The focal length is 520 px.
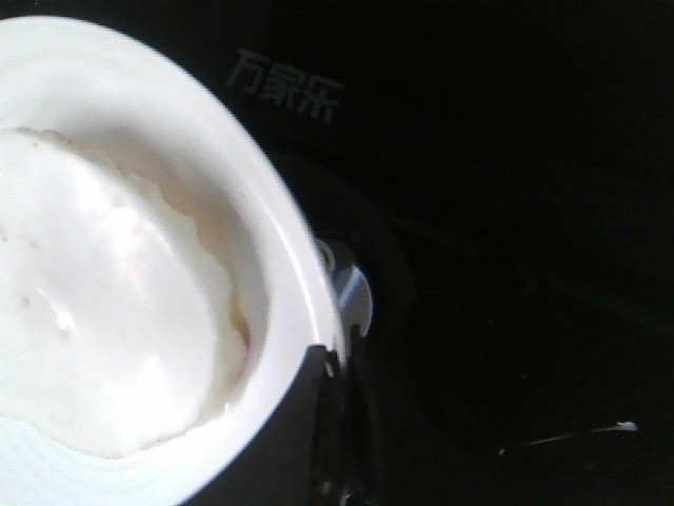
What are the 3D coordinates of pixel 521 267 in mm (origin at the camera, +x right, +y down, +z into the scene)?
(61, 9, 169)

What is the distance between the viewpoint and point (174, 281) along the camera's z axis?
0.11 m

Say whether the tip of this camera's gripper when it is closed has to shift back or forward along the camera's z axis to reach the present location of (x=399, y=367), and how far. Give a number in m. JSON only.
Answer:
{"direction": "forward", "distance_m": 0.060}

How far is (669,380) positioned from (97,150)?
173mm

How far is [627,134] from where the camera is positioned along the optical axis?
6.43 inches

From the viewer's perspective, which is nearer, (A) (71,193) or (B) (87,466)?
(A) (71,193)

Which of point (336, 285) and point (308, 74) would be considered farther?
point (308, 74)

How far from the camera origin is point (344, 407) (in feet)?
0.33

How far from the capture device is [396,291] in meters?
0.18

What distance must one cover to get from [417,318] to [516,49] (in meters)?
0.10

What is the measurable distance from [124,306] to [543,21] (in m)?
0.15

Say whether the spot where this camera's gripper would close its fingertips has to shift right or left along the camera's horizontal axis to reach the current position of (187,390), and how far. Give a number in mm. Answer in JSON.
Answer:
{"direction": "left", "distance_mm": 36}

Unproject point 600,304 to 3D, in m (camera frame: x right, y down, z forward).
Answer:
(0.083, 0.020, 0.162)

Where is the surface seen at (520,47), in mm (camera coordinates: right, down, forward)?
(61, -63, 172)

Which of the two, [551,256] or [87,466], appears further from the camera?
[551,256]

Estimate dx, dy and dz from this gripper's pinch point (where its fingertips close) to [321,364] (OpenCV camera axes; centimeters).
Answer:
(-0.5, -0.8, -1.6)

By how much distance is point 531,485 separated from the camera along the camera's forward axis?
0.16 m

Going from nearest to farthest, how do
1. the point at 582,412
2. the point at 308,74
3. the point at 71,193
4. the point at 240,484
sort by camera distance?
the point at 240,484
the point at 71,193
the point at 582,412
the point at 308,74

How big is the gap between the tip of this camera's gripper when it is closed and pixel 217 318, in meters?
0.03

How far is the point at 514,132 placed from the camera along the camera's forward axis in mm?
171

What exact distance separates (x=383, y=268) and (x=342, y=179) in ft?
0.11

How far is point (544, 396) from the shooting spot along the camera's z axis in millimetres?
164

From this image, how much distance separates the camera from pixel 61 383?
12.6cm

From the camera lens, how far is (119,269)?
0.12m

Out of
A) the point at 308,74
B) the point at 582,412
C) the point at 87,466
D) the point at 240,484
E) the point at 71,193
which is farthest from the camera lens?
the point at 308,74
